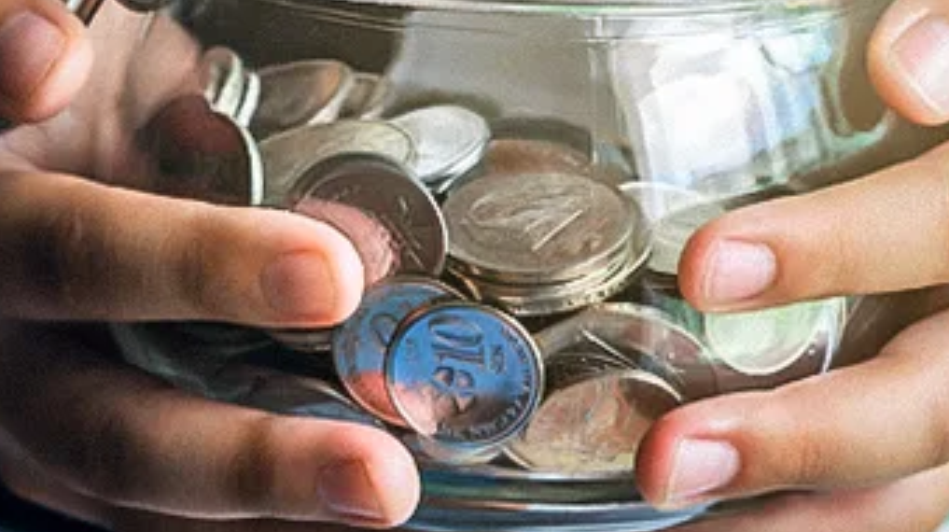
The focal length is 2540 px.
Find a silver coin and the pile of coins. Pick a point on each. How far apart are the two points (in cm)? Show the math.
Silver coin: pixel (538, 228), depth: about 29.7 cm
Pile of coins: pixel (460, 273), depth: about 29.4 cm
Gap across the image: about 1.0 cm
Depth gap = 29.7 - 29.4 = 0.3 cm
Distance = sqrt(gap across the image^2 + depth gap^2) = sqrt(1.0^2 + 0.3^2) = 1.0 cm
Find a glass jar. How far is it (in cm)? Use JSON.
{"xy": [513, 4], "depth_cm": 31.1}
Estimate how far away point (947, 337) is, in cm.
32.3
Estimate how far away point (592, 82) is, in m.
0.314
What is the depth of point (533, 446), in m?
0.300
